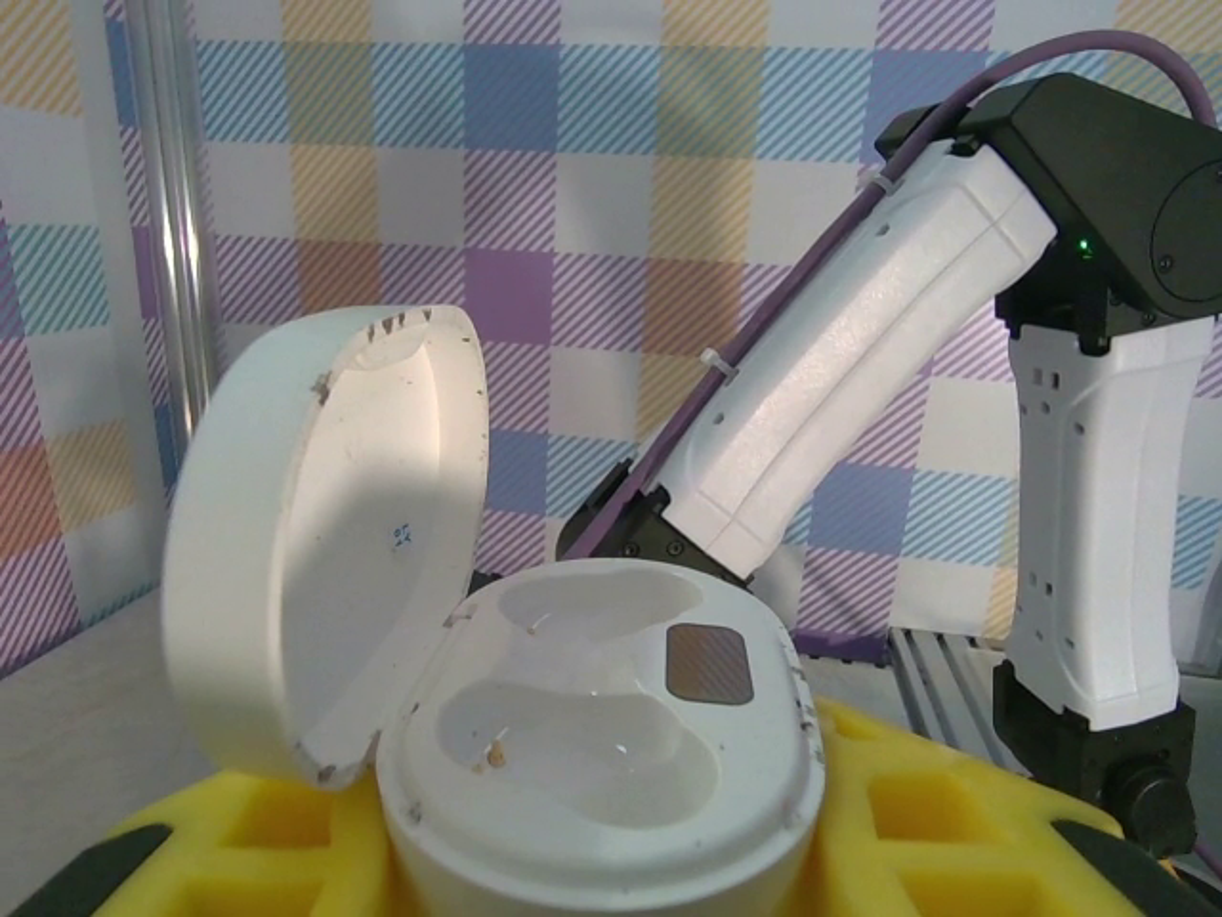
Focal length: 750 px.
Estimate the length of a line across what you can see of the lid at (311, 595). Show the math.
True size ≈ 3.7 cm
Endpoints: (277, 776), (365, 308)
Size in pixels = sqrt((365 - 277)^2 + (776 - 308)^2) = 476 px
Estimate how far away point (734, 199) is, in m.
0.662
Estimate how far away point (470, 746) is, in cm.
6.1
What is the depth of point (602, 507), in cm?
32.7
